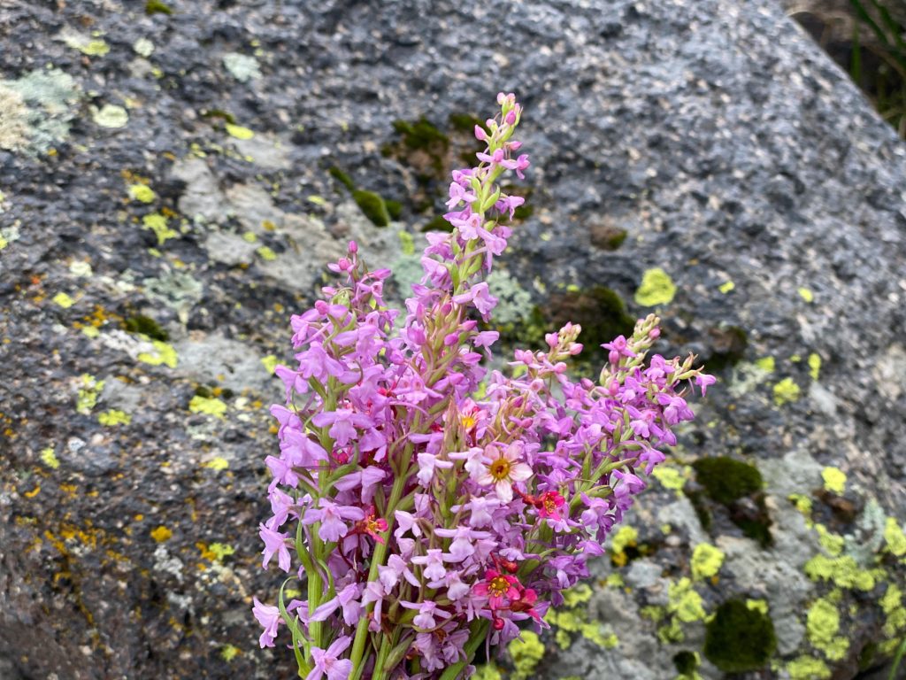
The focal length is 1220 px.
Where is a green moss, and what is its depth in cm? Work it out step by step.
Location: (740, 638)
Edges: (709, 622), (770, 654)
Apparent span = √((770 − 709)² + (654 − 622)²) = 69 px
Real span ≈ 3.0 cm
Depth = focal length × real span / apparent span = 1220 × 3.0 / 69 = 53.0 cm
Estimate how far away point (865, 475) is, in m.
0.551
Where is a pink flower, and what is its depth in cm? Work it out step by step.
Location: (504, 471)
Edges: (494, 490), (520, 448)
Apparent span = √((520 − 494)² + (490 − 448)²) = 49 px
Real span ≈ 1.5 cm
Depth = focal length × real span / apparent span = 1220 × 1.5 / 49 = 37.3 cm
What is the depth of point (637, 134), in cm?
59.6
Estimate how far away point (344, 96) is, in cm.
58.2
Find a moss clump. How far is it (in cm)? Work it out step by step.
Location: (588, 314)
Edges: (535, 308), (634, 325)
Apparent span = √((634 − 535)² + (325 − 308)²) = 100 px
Real span ≈ 4.6 cm
Depth = focal length × real span / apparent span = 1220 × 4.6 / 100 = 56.1 cm
